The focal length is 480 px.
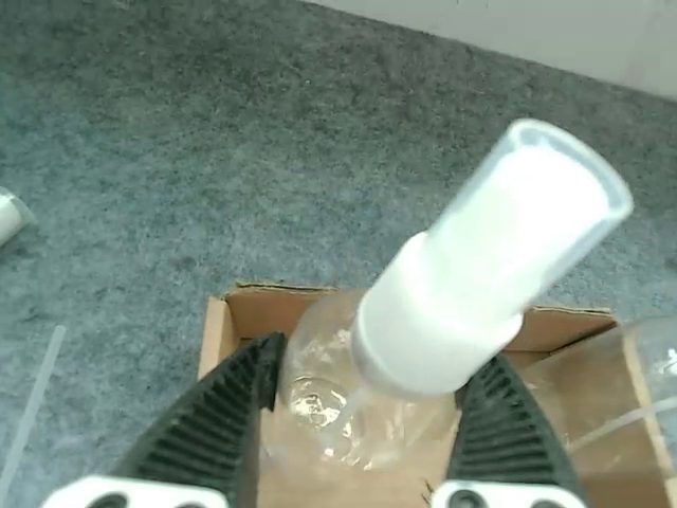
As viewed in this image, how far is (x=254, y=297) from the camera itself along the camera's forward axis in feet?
0.510

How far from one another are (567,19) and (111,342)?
0.955 feet

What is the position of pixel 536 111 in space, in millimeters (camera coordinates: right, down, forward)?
(111, -85, 284)

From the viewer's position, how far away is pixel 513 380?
0.104m

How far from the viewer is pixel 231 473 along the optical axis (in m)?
0.082

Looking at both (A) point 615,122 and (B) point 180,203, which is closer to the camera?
(B) point 180,203

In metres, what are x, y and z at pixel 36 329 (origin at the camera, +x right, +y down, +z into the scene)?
(-0.115, 0.028, 0.175)

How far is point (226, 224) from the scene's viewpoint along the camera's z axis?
0.210 m

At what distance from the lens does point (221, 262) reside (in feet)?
0.661

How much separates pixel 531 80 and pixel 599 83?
5.1cm

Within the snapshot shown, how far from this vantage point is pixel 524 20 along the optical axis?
0.922ft

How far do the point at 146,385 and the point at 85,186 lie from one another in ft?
0.297

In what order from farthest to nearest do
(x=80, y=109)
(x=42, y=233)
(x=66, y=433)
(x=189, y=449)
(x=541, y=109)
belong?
(x=541, y=109) → (x=80, y=109) → (x=42, y=233) → (x=66, y=433) → (x=189, y=449)

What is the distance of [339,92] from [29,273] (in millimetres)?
167

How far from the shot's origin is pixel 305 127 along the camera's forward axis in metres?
0.242

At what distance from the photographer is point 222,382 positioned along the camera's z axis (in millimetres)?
100

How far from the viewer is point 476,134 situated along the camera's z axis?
26.5 centimetres

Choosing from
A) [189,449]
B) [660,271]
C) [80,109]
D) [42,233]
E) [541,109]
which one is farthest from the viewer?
[541,109]

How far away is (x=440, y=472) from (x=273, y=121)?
176mm

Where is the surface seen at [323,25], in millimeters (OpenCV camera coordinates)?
(-16, -132, 276)

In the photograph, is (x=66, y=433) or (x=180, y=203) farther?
(x=180, y=203)

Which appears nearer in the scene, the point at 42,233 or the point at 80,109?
the point at 42,233

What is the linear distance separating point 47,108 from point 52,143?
20 millimetres
